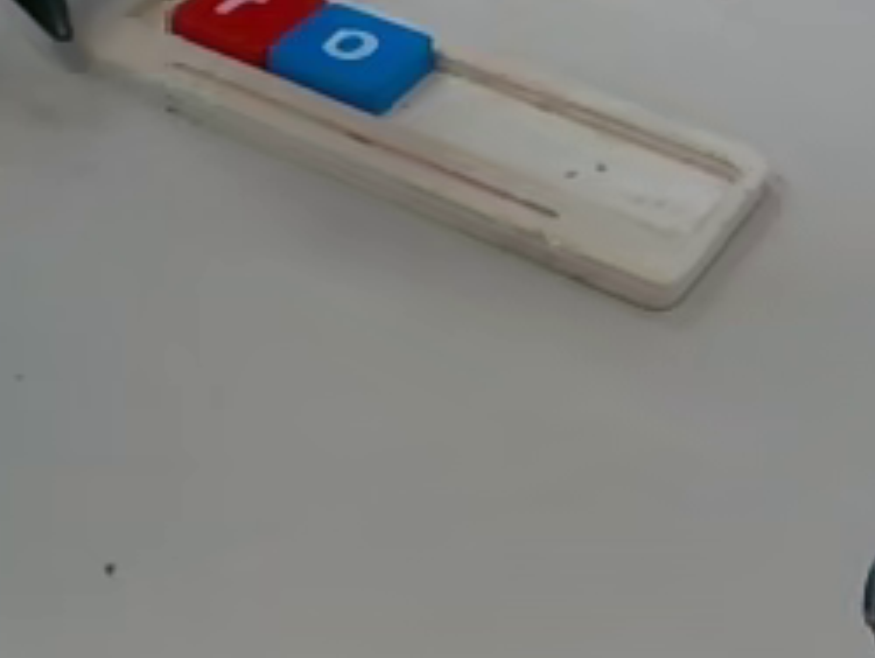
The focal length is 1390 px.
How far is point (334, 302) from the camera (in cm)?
28.7
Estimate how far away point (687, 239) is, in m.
0.301
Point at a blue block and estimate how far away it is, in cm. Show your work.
Location: (344, 54)
Opposite edges: (289, 32), (417, 80)
Apparent span = √((417 − 289)² + (80 − 32)²) = 137 px
Actual span ≈ 3.6 cm
Depth = focal length × actual span / apparent span = 1390 × 3.6 / 137 = 36.5 cm
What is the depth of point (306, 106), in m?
0.338
